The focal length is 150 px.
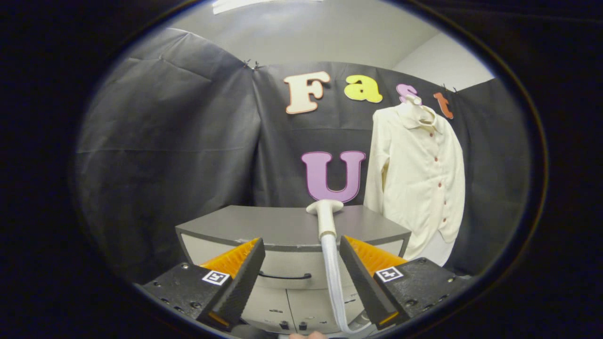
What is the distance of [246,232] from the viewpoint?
292mm

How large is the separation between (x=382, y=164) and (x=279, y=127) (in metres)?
0.575

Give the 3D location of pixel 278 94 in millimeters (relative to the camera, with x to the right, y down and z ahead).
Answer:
(-149, -528, 754)

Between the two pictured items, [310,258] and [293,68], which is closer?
[310,258]

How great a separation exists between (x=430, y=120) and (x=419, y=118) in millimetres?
65

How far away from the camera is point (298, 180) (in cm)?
79.1

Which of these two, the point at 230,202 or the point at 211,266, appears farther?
the point at 230,202

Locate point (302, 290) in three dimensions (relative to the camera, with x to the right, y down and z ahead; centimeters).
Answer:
(-0.6, 28.7, 24.7)

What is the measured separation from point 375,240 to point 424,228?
0.958 feet

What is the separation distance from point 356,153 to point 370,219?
43.4 centimetres

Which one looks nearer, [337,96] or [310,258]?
[310,258]

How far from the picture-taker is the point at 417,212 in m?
0.367

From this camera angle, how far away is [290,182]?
2.589ft

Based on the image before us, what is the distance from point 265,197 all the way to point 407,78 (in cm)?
136.9

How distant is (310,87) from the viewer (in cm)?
73.8

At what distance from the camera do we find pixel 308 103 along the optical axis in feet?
2.449

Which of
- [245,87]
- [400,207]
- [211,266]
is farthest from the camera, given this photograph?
[245,87]

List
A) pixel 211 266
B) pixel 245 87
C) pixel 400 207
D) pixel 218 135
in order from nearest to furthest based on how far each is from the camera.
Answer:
pixel 211 266 → pixel 400 207 → pixel 218 135 → pixel 245 87

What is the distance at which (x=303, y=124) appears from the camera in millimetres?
757

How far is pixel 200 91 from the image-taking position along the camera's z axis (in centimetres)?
42.7

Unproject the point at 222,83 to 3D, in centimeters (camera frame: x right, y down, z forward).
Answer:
(-39.9, -51.3, 53.4)

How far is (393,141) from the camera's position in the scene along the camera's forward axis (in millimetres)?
405

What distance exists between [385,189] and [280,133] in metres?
0.597
